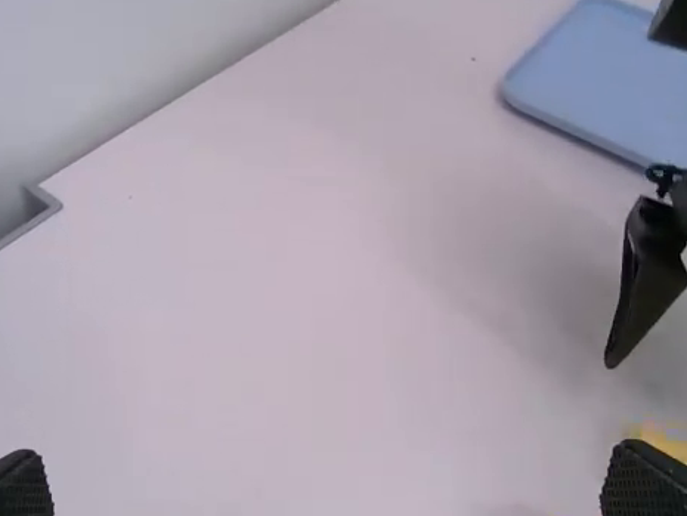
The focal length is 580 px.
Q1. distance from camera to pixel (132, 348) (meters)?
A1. Approximately 0.327 m.

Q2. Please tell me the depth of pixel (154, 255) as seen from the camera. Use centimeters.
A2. That's 37.2 cm.

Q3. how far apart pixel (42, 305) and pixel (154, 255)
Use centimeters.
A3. Around 7.3 cm, point to point.

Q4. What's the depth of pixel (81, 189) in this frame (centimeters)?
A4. 40.3 cm, roughly.

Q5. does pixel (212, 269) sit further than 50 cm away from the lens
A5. No.

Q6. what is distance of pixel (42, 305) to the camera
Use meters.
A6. Roughly 0.338 m.

